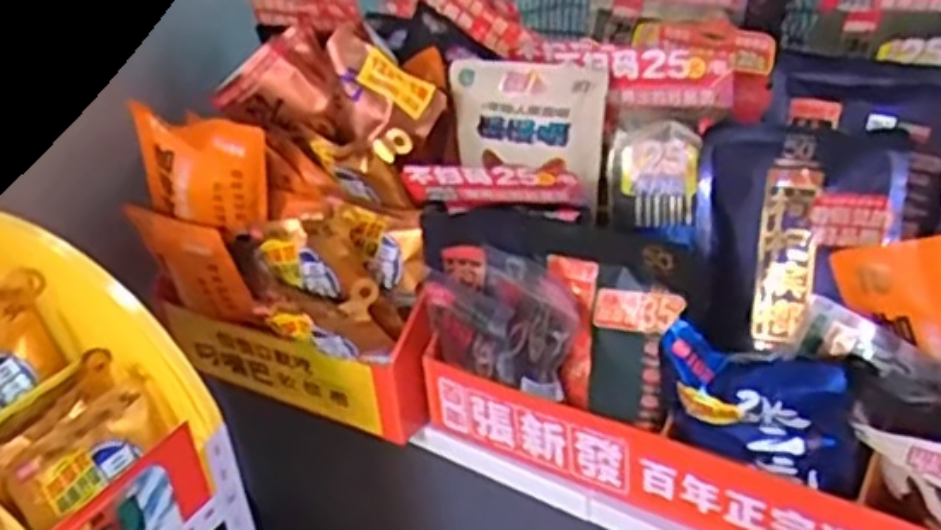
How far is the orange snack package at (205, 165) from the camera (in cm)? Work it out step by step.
Opposite edges: (143, 165), (266, 165)
Real span ≈ 11.7 cm
Span in the image = 266 - 143 = 123 px
Focal length ≈ 960 px
Depth = focal length · real span / span in the image = 960 · 11.7 / 123 = 91.3 cm
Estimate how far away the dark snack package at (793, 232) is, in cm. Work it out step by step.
Opposite edges: (770, 124), (770, 350)
Real span ≈ 17.1 cm
Span in the image = 350 - 124 = 226 px
Depth = focal length · real span / span in the image = 960 · 17.1 / 226 = 72.6 cm
